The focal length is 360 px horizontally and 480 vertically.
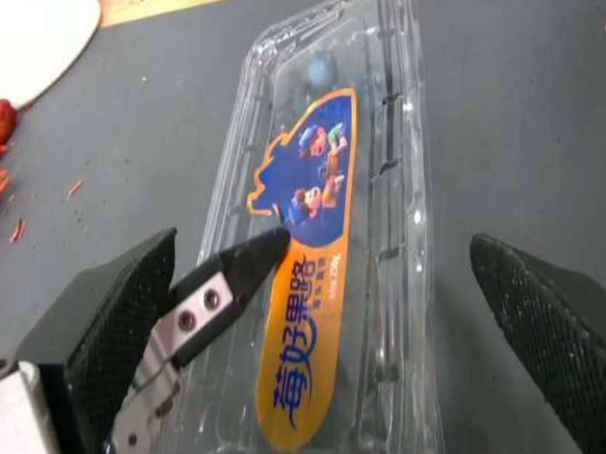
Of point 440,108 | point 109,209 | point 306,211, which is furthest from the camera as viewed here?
point 109,209

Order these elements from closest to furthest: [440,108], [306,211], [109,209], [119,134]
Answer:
[306,211] → [440,108] → [109,209] → [119,134]

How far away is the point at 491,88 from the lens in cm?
20.6

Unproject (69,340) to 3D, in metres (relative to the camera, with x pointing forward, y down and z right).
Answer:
(0.068, 0.017, -0.046)

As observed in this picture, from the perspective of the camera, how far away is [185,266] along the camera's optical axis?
0.220 metres

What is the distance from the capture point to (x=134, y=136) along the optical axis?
0.310 meters

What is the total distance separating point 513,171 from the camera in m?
0.178

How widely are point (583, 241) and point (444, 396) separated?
0.078m

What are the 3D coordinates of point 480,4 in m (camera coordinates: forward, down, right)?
(0.241, -0.112, 0.119)

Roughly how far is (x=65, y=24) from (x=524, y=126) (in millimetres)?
497

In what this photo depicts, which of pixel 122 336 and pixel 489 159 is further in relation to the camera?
pixel 489 159

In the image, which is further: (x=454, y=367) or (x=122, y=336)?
(x=454, y=367)

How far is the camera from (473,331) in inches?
5.98

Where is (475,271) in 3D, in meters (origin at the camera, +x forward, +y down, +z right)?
(0.124, 0.012, 0.059)

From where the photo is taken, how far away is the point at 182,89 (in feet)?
1.048

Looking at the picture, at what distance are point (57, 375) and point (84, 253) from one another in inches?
9.05

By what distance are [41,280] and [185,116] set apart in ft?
0.480

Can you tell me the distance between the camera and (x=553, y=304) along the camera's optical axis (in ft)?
0.281

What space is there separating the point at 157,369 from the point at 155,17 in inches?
15.60

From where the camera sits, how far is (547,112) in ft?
0.613

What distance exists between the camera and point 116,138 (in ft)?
1.045

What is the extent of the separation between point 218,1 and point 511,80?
29.5 centimetres
